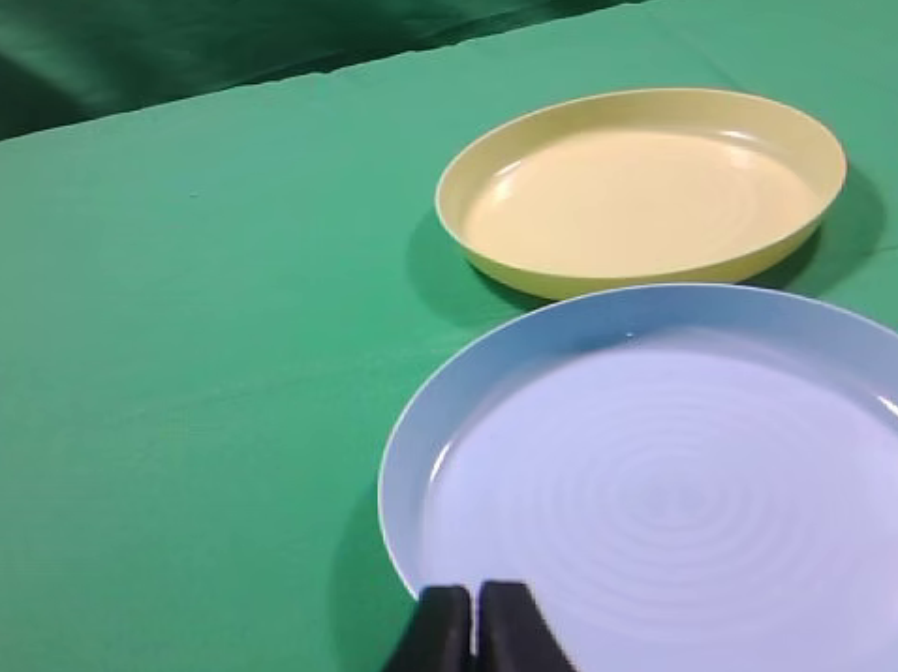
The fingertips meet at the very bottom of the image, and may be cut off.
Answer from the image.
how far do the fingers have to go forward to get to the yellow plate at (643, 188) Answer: I'd say 40 centimeters.
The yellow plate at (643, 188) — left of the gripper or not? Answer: no
